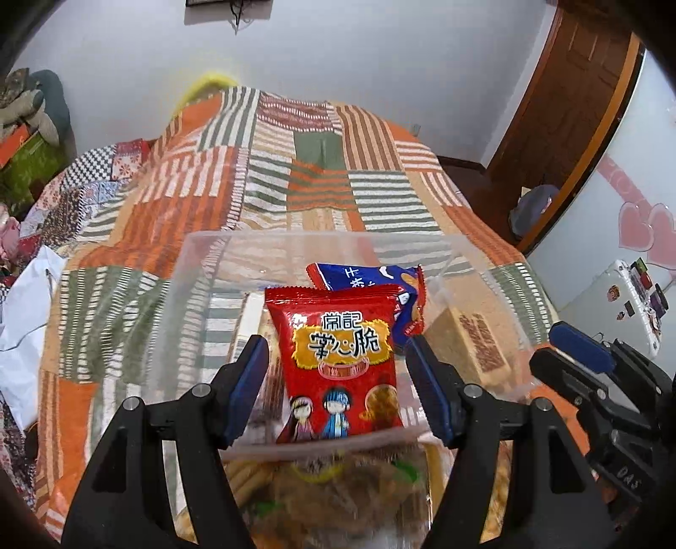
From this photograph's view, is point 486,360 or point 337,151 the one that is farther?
point 337,151

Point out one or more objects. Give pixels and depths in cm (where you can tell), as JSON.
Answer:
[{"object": "red snack packet", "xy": [338, 359], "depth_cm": 15.9}, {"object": "blue chip packet", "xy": [380, 279], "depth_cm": 20.2}, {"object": "clear plastic bin", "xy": [203, 262]}, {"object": "tan wafer pack", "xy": [478, 338], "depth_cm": 17.5}, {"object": "striped patchwork blanket", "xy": [321, 178], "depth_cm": 45.5}, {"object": "white bag", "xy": [25, 330]}]

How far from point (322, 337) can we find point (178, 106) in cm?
143.3

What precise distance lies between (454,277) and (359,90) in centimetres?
139.2

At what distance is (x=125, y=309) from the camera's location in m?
0.175

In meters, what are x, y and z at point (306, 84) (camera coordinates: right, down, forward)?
(-0.175, -1.002, 1.111)

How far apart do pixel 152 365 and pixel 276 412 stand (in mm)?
83

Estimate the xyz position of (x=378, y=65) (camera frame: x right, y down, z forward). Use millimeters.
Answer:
(222, -1159, 1099)

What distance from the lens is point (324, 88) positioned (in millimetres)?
1162

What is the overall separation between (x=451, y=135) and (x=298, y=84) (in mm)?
1204

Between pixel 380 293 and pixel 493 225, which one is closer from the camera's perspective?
pixel 380 293

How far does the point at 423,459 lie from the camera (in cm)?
13.5

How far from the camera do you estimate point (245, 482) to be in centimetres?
10.4

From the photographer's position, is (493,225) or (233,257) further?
(493,225)

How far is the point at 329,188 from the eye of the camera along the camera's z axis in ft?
1.450

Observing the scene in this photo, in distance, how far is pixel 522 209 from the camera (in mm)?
1364

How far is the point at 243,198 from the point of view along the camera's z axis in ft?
1.186

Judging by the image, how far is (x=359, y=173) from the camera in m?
0.479
